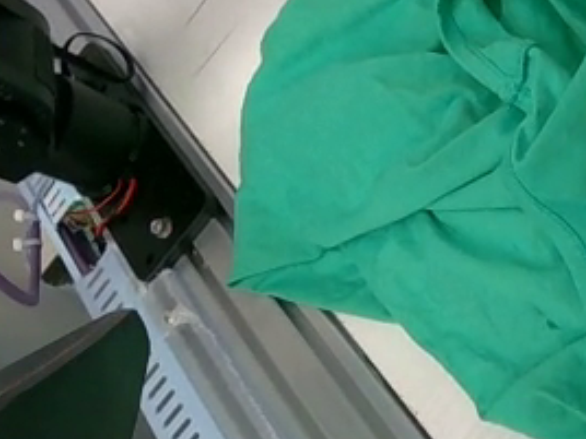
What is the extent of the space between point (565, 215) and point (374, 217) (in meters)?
0.095

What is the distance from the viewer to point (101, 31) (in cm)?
65.0

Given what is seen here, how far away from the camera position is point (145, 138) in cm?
55.5

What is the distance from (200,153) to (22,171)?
0.104 m

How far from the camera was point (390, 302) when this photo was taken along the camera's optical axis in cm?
40.8

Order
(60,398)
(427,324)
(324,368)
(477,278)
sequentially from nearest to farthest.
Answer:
(60,398) < (477,278) < (427,324) < (324,368)

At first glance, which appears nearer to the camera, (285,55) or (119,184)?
(285,55)

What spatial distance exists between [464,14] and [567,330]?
0.152m

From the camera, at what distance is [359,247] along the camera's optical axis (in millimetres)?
422

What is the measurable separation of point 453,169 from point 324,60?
11.5 centimetres

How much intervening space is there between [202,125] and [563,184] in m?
0.283

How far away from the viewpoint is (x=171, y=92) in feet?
1.910

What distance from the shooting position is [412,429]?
400mm

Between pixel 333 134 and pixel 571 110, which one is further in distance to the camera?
pixel 333 134

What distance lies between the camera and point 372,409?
0.418 meters

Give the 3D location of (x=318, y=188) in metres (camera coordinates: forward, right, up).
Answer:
(0.437, 0.014, 0.016)

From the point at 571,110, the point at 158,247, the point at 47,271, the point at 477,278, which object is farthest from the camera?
the point at 47,271

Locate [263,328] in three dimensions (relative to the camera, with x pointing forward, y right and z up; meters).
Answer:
(0.475, -0.015, -0.060)

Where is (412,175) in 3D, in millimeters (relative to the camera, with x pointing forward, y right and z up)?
(377, 54, 19)

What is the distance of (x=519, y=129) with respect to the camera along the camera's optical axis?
342 mm

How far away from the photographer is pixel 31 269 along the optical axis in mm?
616

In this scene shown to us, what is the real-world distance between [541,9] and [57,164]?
0.975 feet
